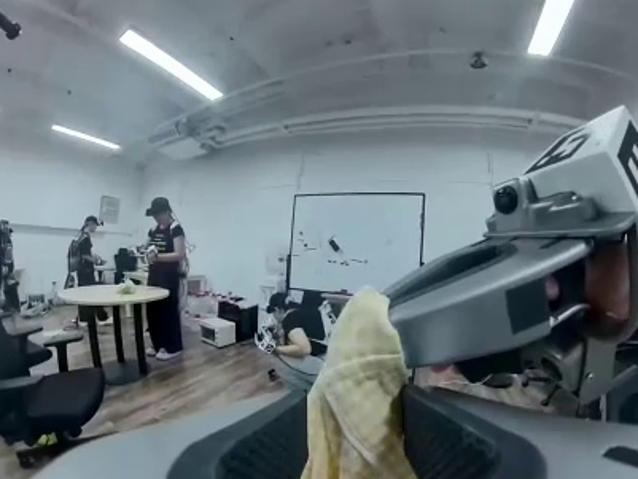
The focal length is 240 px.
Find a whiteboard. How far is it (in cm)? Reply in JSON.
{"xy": [352, 242], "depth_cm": 208.4}
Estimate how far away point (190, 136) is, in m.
2.95
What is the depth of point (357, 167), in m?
2.98
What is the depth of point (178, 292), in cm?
216.6
